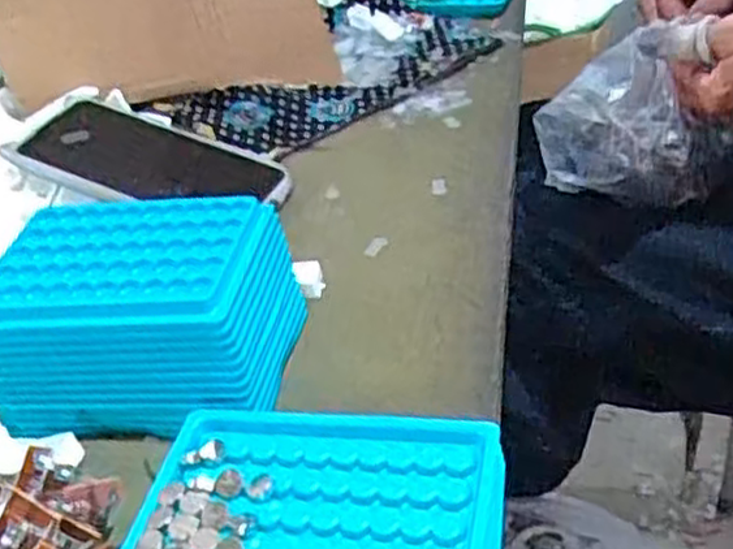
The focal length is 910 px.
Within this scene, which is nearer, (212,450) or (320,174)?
(212,450)

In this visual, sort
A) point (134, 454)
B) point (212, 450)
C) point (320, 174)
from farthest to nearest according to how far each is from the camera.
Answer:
point (320, 174) → point (134, 454) → point (212, 450)

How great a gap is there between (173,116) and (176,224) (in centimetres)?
21.6

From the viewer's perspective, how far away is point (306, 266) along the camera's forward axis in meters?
0.50

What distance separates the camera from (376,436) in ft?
1.21

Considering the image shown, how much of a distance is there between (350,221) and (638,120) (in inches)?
8.58

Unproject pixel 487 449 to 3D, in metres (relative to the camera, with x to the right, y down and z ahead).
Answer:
(0.047, 0.068, 0.354)

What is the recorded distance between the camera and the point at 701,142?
0.63m

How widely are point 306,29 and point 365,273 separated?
18.1 cm

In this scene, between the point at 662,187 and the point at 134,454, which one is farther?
the point at 662,187

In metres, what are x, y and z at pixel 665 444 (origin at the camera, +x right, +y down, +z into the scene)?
(0.413, 0.235, 1.253)

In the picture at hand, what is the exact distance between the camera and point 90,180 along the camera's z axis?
571mm

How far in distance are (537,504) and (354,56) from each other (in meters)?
0.56

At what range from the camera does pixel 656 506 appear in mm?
1182

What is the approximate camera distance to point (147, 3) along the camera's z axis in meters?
0.62

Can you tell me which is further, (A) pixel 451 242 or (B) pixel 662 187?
(B) pixel 662 187

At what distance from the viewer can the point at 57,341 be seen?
0.42 m

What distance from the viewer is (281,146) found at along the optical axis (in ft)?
2.06

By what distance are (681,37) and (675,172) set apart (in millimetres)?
90

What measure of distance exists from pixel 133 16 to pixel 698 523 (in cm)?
93.7

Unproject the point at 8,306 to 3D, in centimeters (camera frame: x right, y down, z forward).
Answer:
(-16.2, 1.4, 41.7)

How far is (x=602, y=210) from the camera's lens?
0.65 meters

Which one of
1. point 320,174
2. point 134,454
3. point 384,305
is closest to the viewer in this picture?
point 134,454
